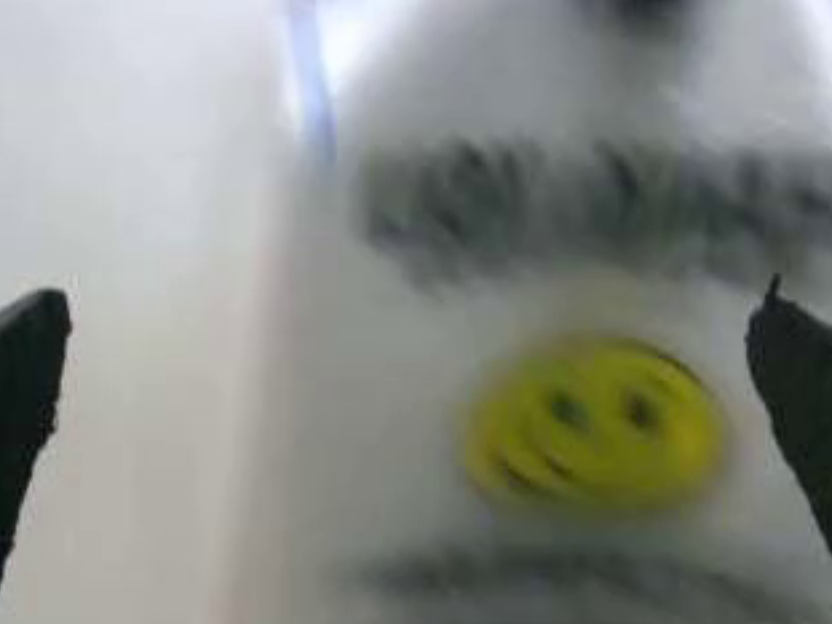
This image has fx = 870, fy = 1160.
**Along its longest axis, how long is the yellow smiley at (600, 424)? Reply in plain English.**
The maximum extent of the yellow smiley at (600, 424) is roughly 11.2 centimetres.

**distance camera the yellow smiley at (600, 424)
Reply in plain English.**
The yellow smiley at (600, 424) appears at a camera distance of 41.0 centimetres.

